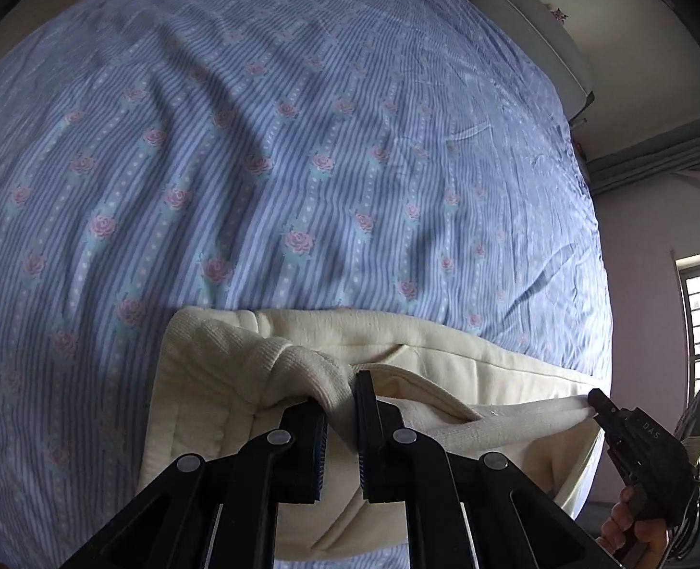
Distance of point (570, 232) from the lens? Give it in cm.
around 57.0 cm
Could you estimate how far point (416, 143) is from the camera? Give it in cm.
around 31.5 cm
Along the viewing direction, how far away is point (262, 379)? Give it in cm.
around 10.5 cm
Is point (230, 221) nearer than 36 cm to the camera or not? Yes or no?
yes
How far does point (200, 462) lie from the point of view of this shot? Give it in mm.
around 60 mm
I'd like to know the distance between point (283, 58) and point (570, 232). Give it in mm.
around 696 mm
